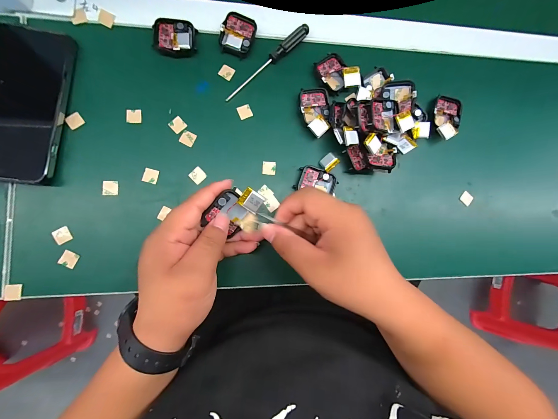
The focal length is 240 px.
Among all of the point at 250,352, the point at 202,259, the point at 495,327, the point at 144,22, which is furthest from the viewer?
the point at 495,327

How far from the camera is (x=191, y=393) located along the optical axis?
21.1cm

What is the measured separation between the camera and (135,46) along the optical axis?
0.268 meters

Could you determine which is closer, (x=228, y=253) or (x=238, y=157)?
(x=228, y=253)

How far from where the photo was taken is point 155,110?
270mm

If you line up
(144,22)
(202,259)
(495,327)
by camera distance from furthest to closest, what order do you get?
(495,327) > (144,22) > (202,259)

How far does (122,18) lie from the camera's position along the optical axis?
10.68 inches

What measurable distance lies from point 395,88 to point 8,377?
3.400 ft

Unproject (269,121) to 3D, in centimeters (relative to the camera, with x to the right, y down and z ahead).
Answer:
(-1.1, -10.5, 28.7)

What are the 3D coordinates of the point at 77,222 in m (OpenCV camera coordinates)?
(-0.213, 0.013, 0.253)

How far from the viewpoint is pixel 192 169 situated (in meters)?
0.272

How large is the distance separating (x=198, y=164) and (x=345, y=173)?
0.576 feet

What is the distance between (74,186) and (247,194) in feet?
0.625

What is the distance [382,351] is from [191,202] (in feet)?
0.798

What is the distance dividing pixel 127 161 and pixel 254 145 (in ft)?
0.460

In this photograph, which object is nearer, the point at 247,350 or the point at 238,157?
the point at 247,350

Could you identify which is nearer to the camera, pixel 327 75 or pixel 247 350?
pixel 247 350

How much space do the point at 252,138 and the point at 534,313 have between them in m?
1.549

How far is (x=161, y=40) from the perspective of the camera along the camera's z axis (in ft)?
0.883

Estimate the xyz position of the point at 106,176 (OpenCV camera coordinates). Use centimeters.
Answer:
(-18.7, -3.6, 26.1)

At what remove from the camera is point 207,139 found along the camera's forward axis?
0.276 m

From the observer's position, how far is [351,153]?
28.7 centimetres

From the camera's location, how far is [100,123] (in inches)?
10.32
